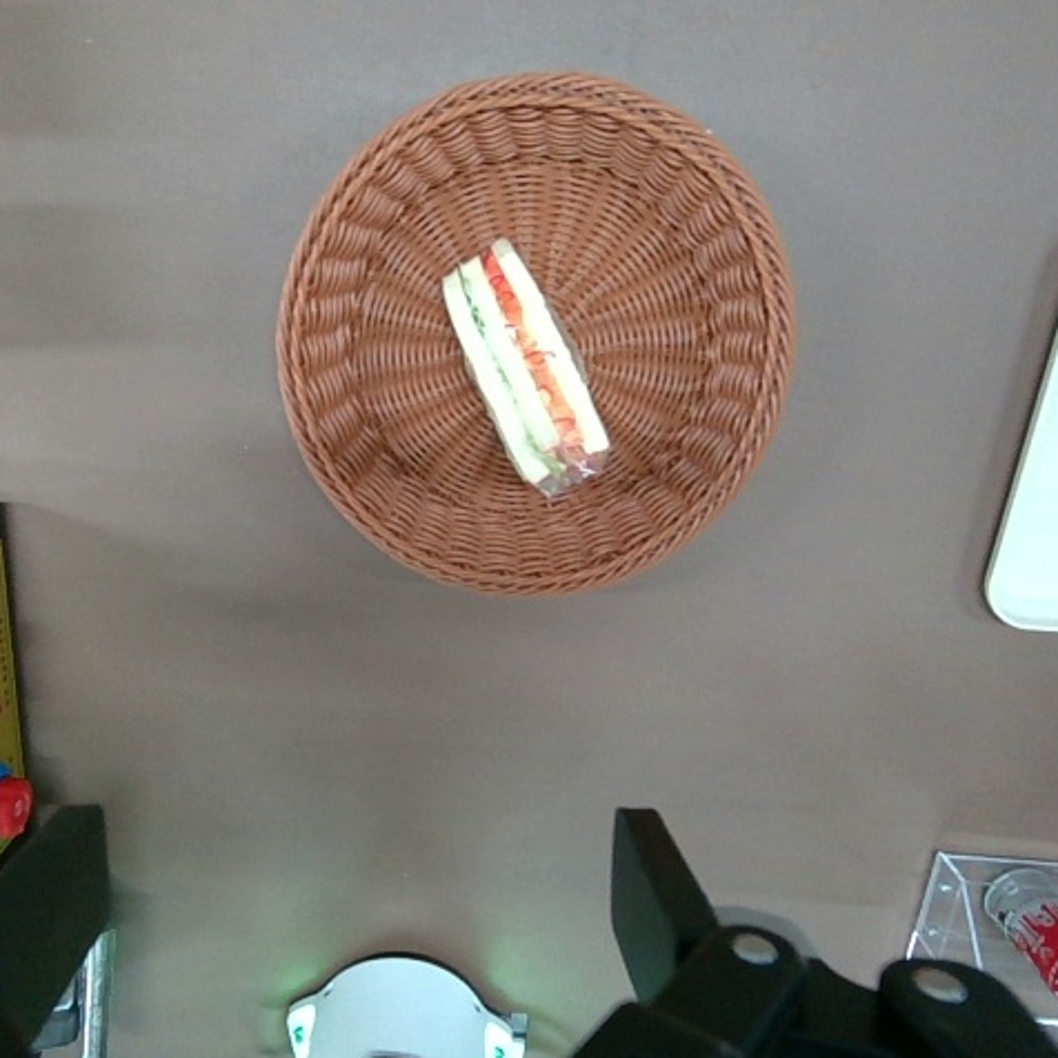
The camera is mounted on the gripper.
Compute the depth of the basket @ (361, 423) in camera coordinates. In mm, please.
roughly 547 mm
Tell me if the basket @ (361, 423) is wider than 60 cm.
no
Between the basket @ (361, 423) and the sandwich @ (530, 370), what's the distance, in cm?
roughly 13.7 cm
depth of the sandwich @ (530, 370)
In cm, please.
roughly 45.0 cm
